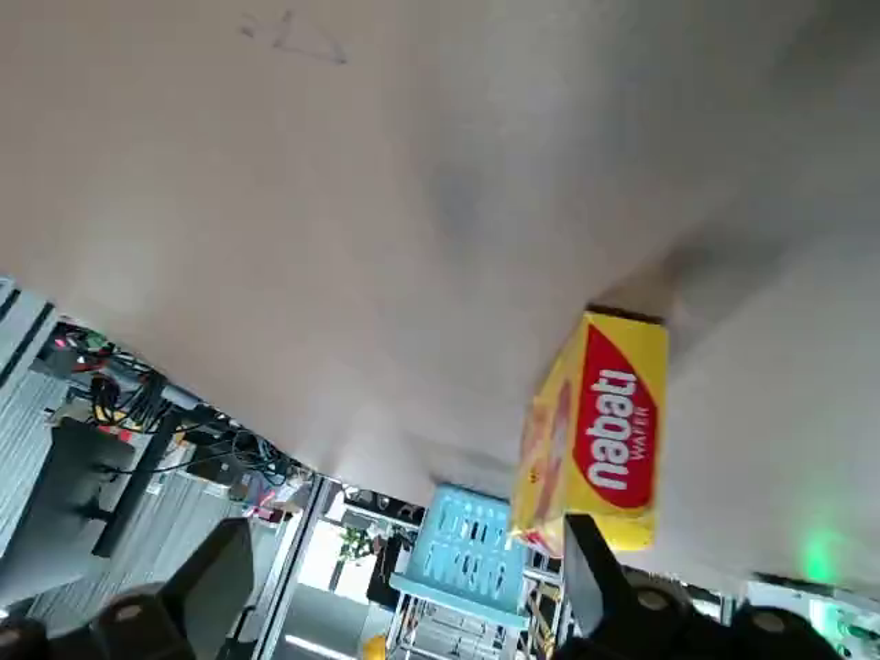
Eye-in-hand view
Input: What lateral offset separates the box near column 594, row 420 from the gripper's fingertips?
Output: Probably 69 mm to the right.
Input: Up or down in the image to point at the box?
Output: That's a move up.
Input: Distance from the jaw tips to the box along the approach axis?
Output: Looks like 58 mm.
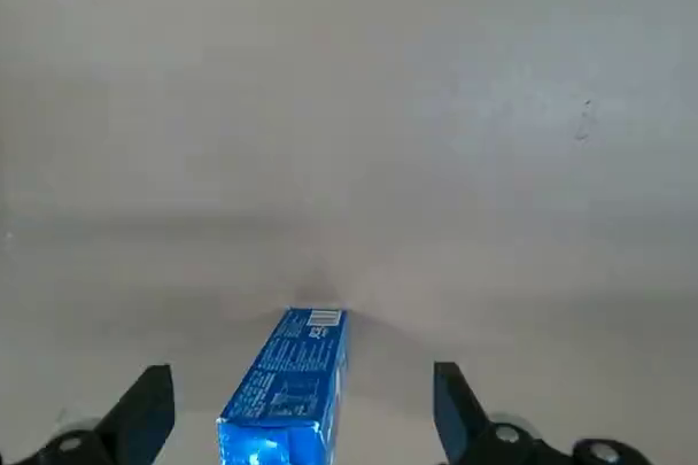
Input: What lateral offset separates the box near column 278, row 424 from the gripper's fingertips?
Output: Probably 18 mm to the left.
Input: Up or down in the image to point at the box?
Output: That's a move down.
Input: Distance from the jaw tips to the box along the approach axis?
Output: Looks like 57 mm.
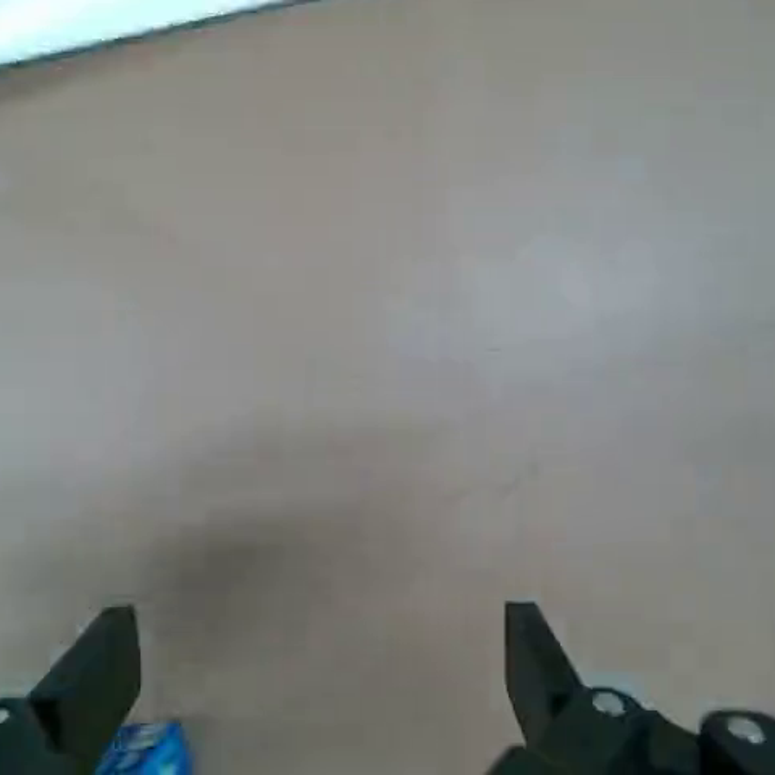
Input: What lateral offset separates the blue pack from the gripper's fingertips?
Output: Probably 164 mm to the left.
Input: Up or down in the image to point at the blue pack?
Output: That's a move down.
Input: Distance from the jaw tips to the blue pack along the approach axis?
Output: Looks like 306 mm.
